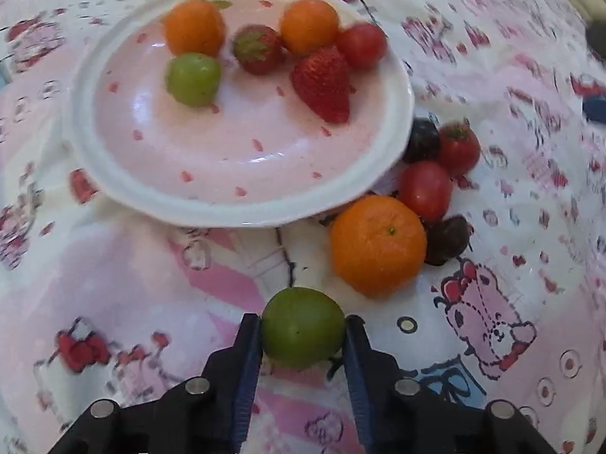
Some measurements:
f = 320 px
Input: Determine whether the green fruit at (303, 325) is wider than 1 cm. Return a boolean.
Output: true
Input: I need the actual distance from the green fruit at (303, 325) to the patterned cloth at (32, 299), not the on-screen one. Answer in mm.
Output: Roughly 123 mm in a straight line.
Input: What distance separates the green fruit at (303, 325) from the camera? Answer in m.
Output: Its depth is about 0.104 m.
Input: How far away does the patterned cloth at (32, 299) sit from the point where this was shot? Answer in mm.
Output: About 107 mm from the camera.
